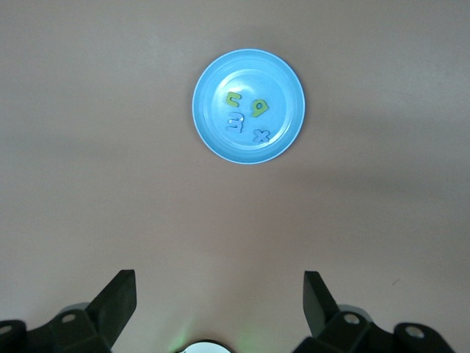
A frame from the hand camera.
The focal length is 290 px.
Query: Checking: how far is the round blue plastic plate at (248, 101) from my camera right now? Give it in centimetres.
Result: 51.9
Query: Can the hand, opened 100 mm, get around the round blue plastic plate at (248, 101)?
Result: No.
